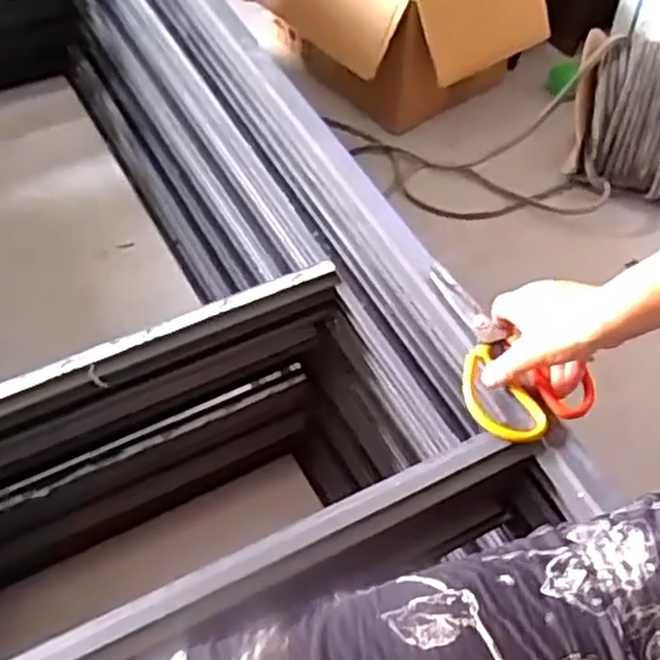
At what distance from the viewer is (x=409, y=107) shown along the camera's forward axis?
1561 mm

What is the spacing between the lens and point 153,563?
940mm

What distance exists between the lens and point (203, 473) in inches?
37.62

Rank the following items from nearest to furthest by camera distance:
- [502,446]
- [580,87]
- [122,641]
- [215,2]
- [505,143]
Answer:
[122,641]
[502,446]
[215,2]
[580,87]
[505,143]

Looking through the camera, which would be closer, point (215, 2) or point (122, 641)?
point (122, 641)

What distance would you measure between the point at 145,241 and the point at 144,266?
48 millimetres

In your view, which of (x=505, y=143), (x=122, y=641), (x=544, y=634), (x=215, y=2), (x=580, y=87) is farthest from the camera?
(x=505, y=143)

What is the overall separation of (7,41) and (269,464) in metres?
1.033

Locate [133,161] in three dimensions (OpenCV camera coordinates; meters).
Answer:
(-0.347, -0.295, 1.417)

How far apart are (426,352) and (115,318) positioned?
69.1 centimetres

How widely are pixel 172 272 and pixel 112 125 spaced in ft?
1.138

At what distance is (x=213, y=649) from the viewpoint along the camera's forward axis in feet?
1.334

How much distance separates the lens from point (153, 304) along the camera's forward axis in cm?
128.5

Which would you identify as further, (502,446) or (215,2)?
(215,2)

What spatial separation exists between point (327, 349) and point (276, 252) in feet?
0.521

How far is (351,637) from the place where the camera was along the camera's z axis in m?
0.393

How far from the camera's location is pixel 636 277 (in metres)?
0.529

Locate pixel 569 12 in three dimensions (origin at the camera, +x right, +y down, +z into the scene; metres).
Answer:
(0.509, -0.669, 1.663)

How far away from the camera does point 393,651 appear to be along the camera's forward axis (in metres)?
0.378

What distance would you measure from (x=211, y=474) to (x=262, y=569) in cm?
41.9

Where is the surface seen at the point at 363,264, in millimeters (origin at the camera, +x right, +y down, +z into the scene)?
(36, -67, 808)

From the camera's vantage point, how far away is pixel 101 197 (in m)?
1.400
